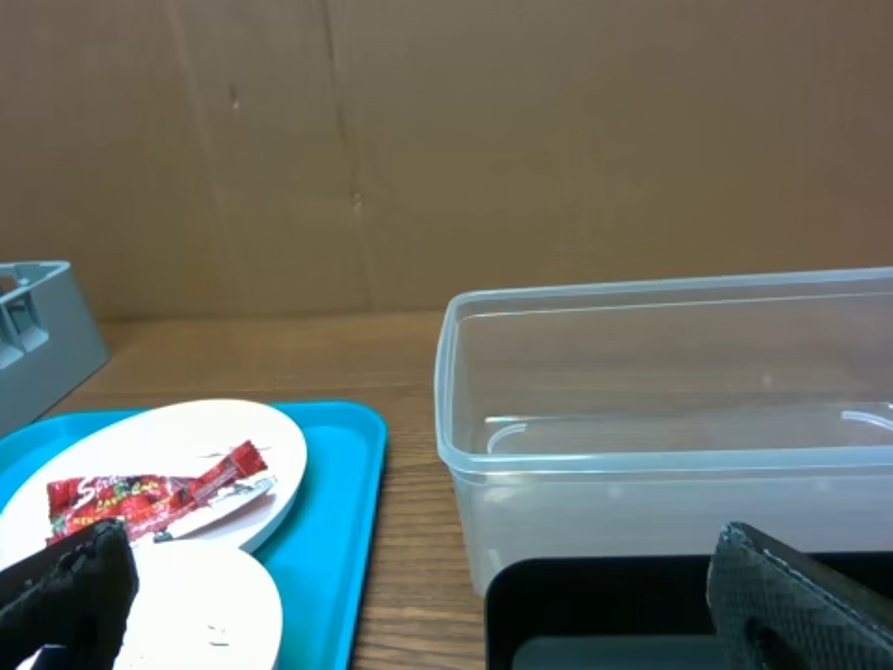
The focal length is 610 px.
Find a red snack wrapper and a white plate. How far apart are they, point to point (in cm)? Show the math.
Red snack wrapper: at (149, 501), depth ≈ 36.1 cm
White plate: at (160, 443), depth ≈ 43.2 cm
Difference across the image ≈ 3.2 cm
Depth difference = 43.2 - 36.1 = 7.1 cm
Distance = sqrt(difference across the image^2 + depth difference^2) = sqrt(3.2^2 + 7.1^2) = 7.8 cm
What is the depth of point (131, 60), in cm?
56.7
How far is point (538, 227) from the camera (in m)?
0.592
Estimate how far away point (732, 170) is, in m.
0.546
